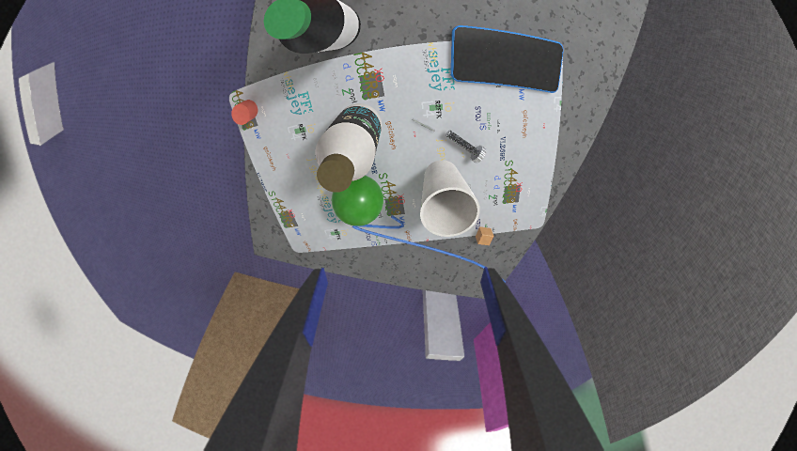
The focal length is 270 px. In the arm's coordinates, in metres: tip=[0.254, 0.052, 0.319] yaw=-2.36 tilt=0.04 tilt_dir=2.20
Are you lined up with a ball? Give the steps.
Ball: pixel (358, 202)
Spot straight below the gripper: (404, 120)
Gap right in the image ≈ -0.055 m
Gap up in the image ≈ -0.082 m
Image right, in the arm's axes = (cos(yaw), sin(yaw)) = (cos(-2.36), sin(-2.36)) = (-0.710, -0.704)
Image up, in the arm's axes = (-sin(yaw), cos(yaw)) = (0.704, -0.710)
Move = gap right × image right + gap up × image up = -0.055 × (-0.710, -0.704) + (-0.082) × (0.704, -0.710) = (-0.019, 0.097) m
Target = tip + move = (0.254, 0.052) + (-0.019, 0.097) = (0.235, 0.149) m
Distance to move = √((-0.019)² + 0.097²) = 0.099 m
Lined up (within 0.02 m)? 0.099 ≥ 0.02, so no
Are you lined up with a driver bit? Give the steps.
Driver bit: pixel (423, 124)
Spot straight below the gripper: (404, 120)
Gap right in the image ≈ 0.024 m
Gap up in the image ≈ -0.004 m
Image right, in the arm's axes = (cos(yaw), sin(yaw)) = (cos(-2.36), sin(-2.36)) = (-0.710, -0.704)
Image up, in the arm's axes = (-sin(yaw), cos(yaw)) = (0.704, -0.710)
Move = gap right × image right + gap up × image up = 0.024 × (-0.710, -0.704) + (-0.004) × (0.704, -0.710) = (-0.020, -0.014) m
Target = tip + move = (0.254, 0.052) + (-0.020, -0.014) = (0.234, 0.038) m
Distance to move = √((-0.020)² + (-0.014)²) = 0.024 m
Lined up (within 0.02 m)? 0.024 ≥ 0.02, so no
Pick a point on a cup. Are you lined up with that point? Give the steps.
Cup: pixel (448, 204)
Spot straight below the gripper: (404, 120)
Gap right in the image ≈ 0.059 m
Gap up in the image ≈ -0.102 m
Image right, in the arm's axes = (cos(yaw), sin(yaw)) = (cos(-2.36), sin(-2.36)) = (-0.710, -0.704)
Image up, in the arm's axes = (-sin(yaw), cos(yaw)) = (0.704, -0.710)
Move = gap right × image right + gap up × image up = 0.059 × (-0.710, -0.704) + (-0.102) × (0.704, -0.710) = (-0.114, 0.031) m
Target = tip + move = (0.254, 0.052) + (-0.114, 0.031) = (0.140, 0.083) m
Distance to move = √((-0.114)² + 0.031²) = 0.118 m
Lined up (within 0.02 m)? 0.118 ≥ 0.02, so no
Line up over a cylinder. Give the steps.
Cylinder: pixel (244, 112)
Spot straight below the gripper: (404, 120)
Gap right in the image ≈ -0.202 m
Gap up in the image ≈ 0.035 m
Image right, in the arm's axes = (cos(yaw), sin(yaw)) = (cos(-2.36), sin(-2.36)) = (-0.710, -0.704)
Image up, in the arm's axes = (-sin(yaw), cos(yaw)) = (0.704, -0.710)
Move = gap right × image right + gap up × image up = -0.202 × (-0.710, -0.704) + 0.035 × (0.704, -0.710) = (0.168, 0.117) m
Target = tip + move = (0.254, 0.052) + (0.168, 0.117) = (0.422, 0.169) m
Distance to move = √(0.168² + 0.117²) = 0.205 m
Lined up already (within 0.02 m)? 0.205 ≥ 0.02, so no
